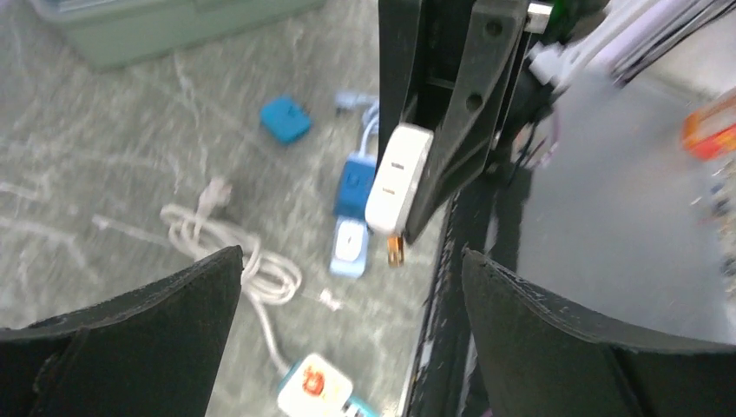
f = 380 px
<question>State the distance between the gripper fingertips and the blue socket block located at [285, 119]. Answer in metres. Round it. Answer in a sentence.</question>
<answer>The Euclidean distance from the gripper fingertips to the blue socket block located at [285, 119] is 0.44 m.</answer>
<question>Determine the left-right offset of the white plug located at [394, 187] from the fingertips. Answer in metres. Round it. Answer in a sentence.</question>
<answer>Compared with the fingertips, the white plug located at [394, 187] sits off to the side by 0.02 m to the right.</answer>
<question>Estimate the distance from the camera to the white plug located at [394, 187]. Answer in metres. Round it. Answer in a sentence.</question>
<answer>Measured from the camera, the white plug located at [394, 187] is 0.18 m away.</answer>
